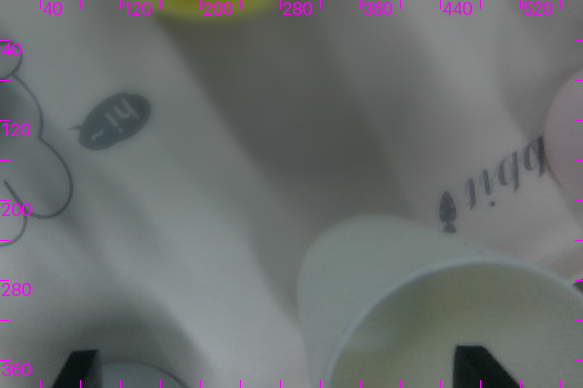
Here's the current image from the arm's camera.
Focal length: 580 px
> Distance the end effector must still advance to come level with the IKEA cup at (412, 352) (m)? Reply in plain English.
0.056 m along the approach axis.
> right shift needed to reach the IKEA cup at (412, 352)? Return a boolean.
true
